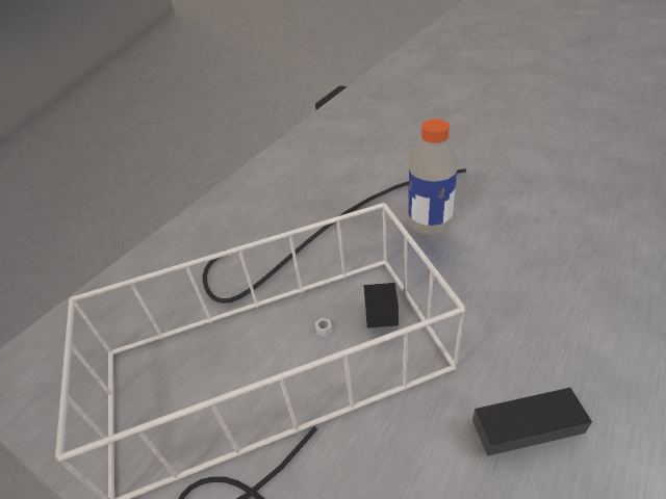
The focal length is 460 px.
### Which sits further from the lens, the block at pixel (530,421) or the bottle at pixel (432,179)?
bottle

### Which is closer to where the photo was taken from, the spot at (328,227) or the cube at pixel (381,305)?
cube at pixel (381,305)

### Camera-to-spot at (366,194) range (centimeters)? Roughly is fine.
65

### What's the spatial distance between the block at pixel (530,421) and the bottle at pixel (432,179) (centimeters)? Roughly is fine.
27

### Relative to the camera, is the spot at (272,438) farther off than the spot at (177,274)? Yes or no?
No.

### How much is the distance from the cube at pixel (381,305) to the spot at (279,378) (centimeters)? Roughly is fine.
15

